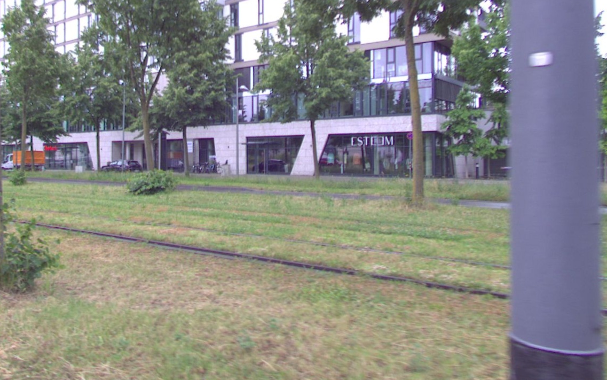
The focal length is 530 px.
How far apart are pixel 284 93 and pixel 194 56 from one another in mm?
11292

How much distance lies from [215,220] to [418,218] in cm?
484

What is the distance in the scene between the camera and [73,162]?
66389 mm

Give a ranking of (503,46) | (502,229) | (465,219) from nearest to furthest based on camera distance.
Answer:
(502,229), (465,219), (503,46)

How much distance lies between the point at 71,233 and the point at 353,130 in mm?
34398

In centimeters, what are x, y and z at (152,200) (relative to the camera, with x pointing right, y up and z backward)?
(-554, -42, -1908)

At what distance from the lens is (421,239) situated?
9.57m

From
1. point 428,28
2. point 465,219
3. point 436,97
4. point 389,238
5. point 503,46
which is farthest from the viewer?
point 436,97

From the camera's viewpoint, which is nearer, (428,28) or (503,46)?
(428,28)

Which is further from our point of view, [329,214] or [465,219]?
[329,214]

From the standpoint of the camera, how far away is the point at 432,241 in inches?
373

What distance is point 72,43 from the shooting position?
206 ft

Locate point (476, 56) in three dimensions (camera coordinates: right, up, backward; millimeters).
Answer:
(7228, 5524, -23679)

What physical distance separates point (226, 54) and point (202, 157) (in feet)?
113

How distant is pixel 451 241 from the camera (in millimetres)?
9441

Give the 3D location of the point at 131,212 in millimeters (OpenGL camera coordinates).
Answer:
(-4649, -609, -14000)

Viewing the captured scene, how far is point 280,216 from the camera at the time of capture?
44.7ft

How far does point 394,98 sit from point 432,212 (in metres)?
33.0

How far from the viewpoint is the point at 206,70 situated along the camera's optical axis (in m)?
18.1

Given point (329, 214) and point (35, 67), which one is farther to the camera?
point (35, 67)

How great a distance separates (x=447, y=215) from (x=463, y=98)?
27021 millimetres

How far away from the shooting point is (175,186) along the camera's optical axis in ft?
65.0

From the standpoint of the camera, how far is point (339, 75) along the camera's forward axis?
26.9 meters
